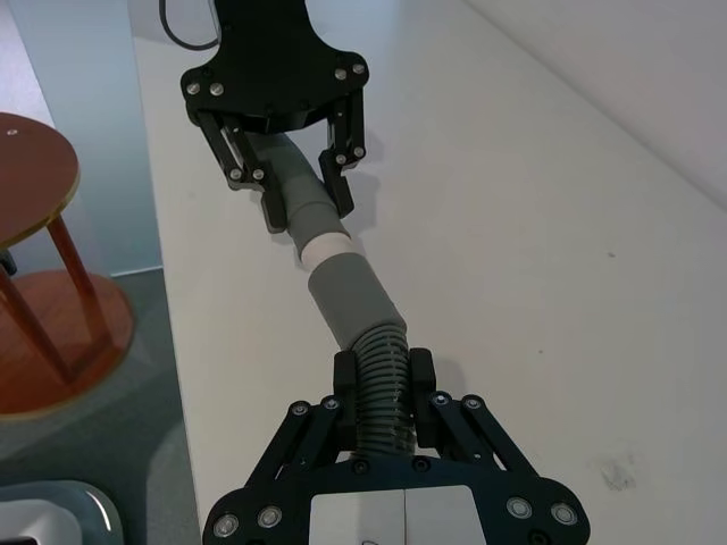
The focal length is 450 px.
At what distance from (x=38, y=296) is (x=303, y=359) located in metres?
1.04

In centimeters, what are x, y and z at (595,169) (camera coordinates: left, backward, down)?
(-19.7, -38.0, -8.8)

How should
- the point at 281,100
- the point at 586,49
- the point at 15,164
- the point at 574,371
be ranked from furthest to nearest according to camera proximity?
the point at 15,164 → the point at 586,49 → the point at 574,371 → the point at 281,100

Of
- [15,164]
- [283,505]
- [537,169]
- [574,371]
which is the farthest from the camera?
[15,164]

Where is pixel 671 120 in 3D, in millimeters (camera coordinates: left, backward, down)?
(-301, -434, -149)

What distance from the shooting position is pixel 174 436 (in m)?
0.90

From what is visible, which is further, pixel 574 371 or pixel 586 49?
pixel 586 49

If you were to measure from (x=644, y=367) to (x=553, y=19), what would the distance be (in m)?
0.43

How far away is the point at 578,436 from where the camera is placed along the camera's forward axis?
0.820 ft

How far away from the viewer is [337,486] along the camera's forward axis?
0.354ft

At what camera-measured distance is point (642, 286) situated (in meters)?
0.31

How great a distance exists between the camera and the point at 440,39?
0.49 metres

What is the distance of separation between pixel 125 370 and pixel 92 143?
2.352ft

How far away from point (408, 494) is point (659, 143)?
473mm

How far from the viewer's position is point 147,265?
3.597ft

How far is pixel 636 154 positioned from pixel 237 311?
14.52 inches

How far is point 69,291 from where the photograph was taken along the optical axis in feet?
3.38

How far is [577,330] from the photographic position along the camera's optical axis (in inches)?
11.29

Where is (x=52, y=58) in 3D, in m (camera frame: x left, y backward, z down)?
(1.023, -1.445, -0.701)

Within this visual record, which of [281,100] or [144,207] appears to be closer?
[281,100]

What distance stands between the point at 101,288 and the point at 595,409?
1.09m

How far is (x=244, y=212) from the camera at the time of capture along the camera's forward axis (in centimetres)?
32.5

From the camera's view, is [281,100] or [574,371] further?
[574,371]
